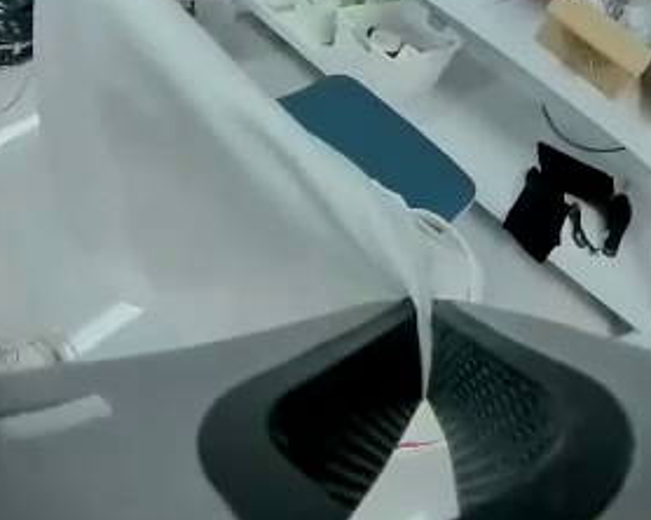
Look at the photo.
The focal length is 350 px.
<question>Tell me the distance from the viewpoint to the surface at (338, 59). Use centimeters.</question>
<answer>91.1 centimeters</answer>
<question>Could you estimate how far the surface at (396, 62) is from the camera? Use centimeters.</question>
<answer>75.7 centimeters</answer>
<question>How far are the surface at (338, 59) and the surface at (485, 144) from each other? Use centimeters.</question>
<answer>52.7 centimeters</answer>
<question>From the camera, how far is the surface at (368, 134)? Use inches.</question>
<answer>24.6 inches</answer>
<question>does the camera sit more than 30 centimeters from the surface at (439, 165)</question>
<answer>yes</answer>
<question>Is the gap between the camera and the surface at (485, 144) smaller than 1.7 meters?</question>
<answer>yes</answer>
